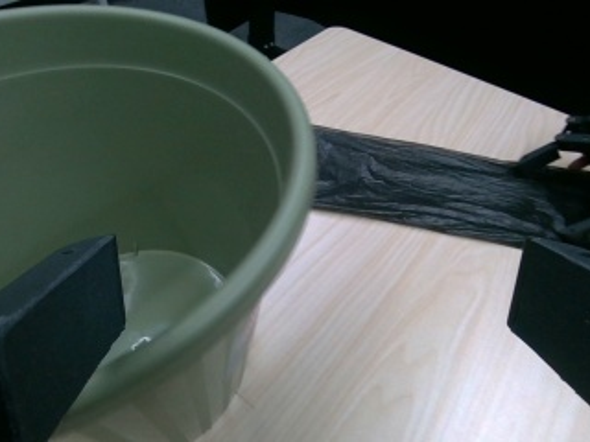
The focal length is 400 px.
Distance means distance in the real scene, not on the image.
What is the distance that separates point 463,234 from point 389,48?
1.160 feet

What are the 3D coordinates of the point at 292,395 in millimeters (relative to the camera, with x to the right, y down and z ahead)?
(-2, 123, 282)

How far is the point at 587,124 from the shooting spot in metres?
0.414

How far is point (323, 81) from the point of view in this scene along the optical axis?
0.539 metres

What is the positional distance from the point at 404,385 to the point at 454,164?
0.256m

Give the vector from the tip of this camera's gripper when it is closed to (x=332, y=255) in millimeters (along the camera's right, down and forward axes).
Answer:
(28, 23, 248)

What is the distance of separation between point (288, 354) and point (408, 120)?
334 mm

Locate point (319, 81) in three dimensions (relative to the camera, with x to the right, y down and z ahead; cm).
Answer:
(3.3, -18.7, 53.8)

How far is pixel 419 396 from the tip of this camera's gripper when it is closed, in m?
0.228

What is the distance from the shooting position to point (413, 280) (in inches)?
13.85

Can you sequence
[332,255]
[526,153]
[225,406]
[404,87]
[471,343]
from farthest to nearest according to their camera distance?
[404,87], [526,153], [332,255], [471,343], [225,406]

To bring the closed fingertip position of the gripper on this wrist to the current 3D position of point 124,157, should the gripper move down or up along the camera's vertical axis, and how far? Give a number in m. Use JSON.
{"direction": "up", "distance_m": 0.049}

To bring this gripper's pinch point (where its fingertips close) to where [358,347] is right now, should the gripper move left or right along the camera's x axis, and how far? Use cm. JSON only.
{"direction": "right", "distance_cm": 4.3}

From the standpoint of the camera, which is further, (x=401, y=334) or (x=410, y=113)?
(x=410, y=113)

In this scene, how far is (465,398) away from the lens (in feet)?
0.955

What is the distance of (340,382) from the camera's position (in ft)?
0.954

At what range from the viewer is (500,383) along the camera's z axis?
30.0 centimetres

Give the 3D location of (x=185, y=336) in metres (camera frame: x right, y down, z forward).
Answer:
(-0.030, 0.031, 0.108)

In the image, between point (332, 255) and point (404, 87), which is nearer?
point (332, 255)

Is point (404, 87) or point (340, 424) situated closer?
point (340, 424)

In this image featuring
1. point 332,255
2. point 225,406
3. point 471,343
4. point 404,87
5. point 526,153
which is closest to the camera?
point 225,406

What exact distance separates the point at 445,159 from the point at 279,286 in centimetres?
24.6

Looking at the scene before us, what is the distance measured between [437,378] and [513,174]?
260mm

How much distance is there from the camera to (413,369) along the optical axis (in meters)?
0.301

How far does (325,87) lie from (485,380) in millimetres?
388

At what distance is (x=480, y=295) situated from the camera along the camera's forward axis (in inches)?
13.68

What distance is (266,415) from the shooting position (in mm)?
273
